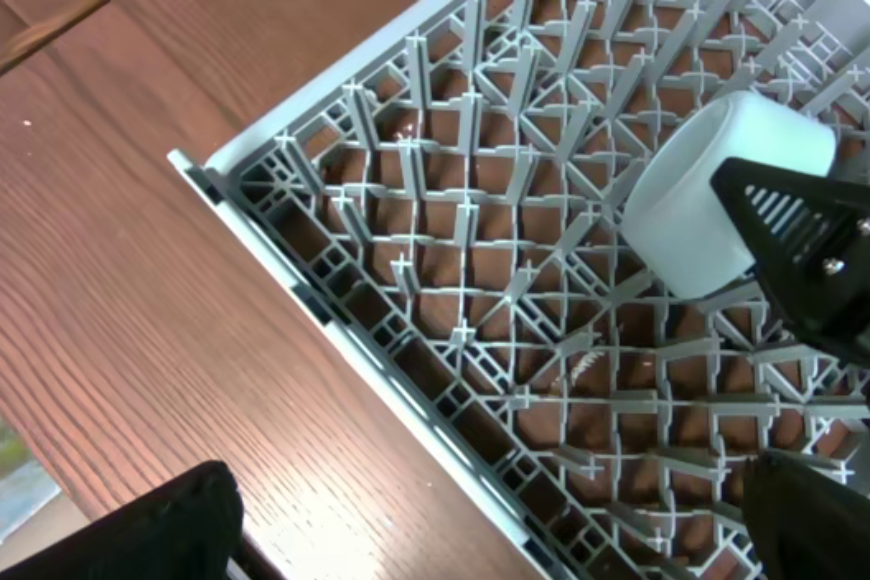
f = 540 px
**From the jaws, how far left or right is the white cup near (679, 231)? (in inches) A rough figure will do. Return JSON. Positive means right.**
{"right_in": 4}

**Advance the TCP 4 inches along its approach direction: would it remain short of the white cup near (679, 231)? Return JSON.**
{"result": true}

